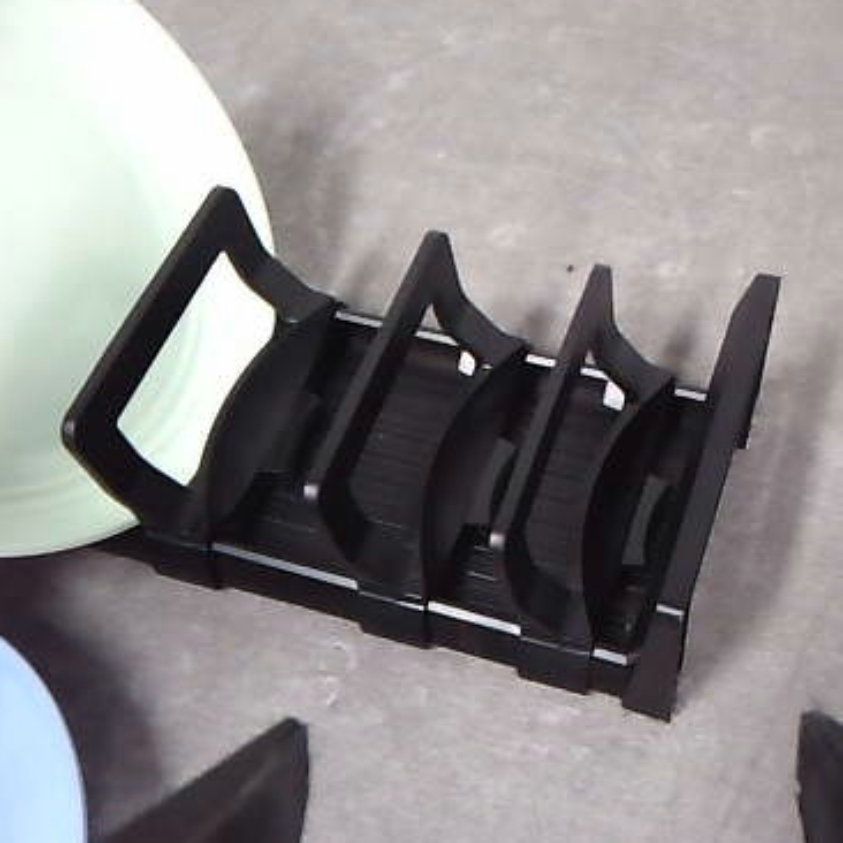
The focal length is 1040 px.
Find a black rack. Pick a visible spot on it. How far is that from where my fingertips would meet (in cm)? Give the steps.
Where the fingertips would meet: pixel (556, 750), depth ≈ 12.3 cm
Black rack: pixel (466, 491), depth ≈ 35.4 cm
Ahead = object depth − fingertip depth = 35.4 − 12.3 = 23.1 cm
Right of the fingertips ≈ -2.9 cm
Down from the fingertips ≈ -3.3 cm
Total distance = √(ahead² + right² + down²) = √(23.1² + (-2.9)² + (-3.3)²) = 23.5 cm
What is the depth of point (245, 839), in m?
0.102
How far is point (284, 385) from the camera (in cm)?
37.2
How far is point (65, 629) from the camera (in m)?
0.353
